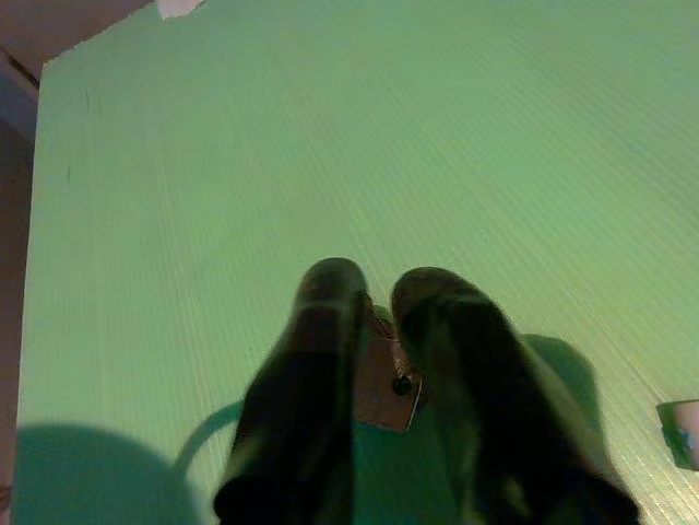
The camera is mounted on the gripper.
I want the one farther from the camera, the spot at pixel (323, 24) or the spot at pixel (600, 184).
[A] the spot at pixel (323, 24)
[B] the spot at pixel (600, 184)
A
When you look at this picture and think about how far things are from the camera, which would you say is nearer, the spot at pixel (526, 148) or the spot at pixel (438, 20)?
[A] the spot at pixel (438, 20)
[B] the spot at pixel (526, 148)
B
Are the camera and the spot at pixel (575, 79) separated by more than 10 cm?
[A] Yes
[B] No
A
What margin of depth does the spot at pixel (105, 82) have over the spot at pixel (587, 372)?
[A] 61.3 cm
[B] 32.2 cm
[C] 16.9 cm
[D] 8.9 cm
C
